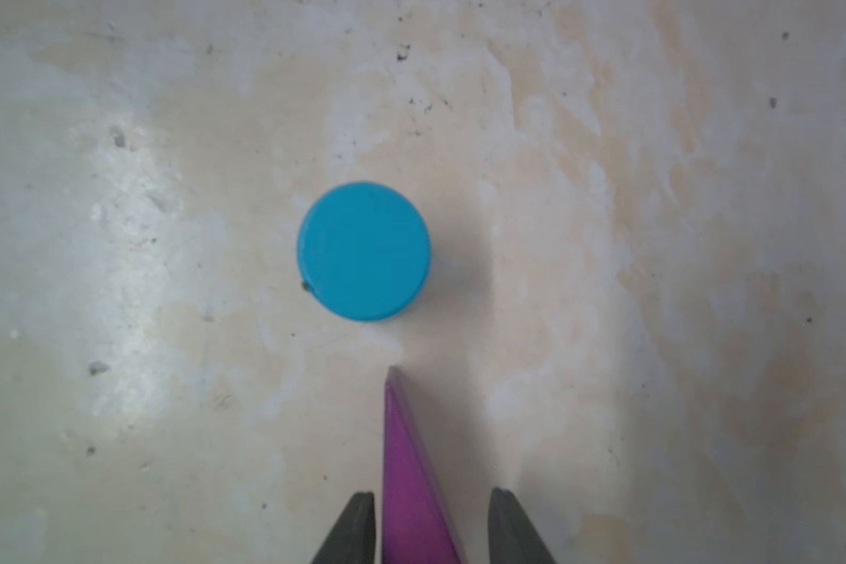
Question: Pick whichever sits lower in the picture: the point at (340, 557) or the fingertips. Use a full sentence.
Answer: The point at (340, 557) is lower in the picture.

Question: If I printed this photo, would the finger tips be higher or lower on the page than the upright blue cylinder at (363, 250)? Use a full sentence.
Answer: The finger tips are lower in the photo.

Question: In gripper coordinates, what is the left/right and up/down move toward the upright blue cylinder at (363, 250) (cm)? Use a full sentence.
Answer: The in-plane displacement from the gripper axis to the upright blue cylinder at (363, 250) amounts to 1.7 centimetres to the left and 6.0 centimetres up.

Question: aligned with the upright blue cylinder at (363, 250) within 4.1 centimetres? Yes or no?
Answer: No.

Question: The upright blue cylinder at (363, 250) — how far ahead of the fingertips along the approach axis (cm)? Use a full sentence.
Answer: Along the tool axis, the upright blue cylinder at (363, 250) sits beyond the tool tip by 1.4 centimetres.

